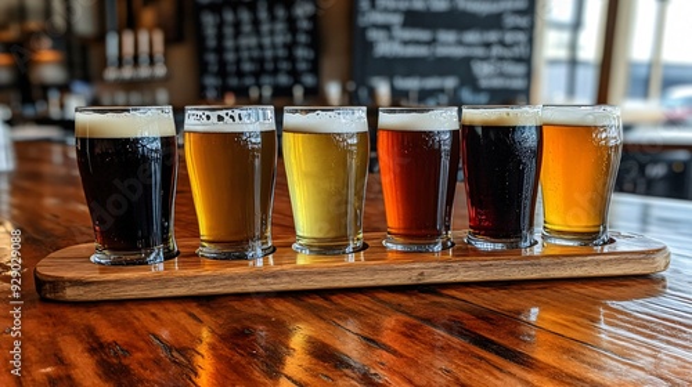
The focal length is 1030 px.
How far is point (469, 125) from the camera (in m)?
0.752
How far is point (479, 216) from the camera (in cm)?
76.3
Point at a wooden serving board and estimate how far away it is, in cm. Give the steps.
Location: (339, 270)
Edge pixels: (35, 275), (666, 259)
Size in the image = √((666 − 35)² + (275 − 259)²) = 631 px
Actual size ≈ 43.0 cm
Distance from the camera = focal length × actual size / size in the image = 1030 × 43.0 / 631 = 70.2 cm
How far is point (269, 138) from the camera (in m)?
0.717
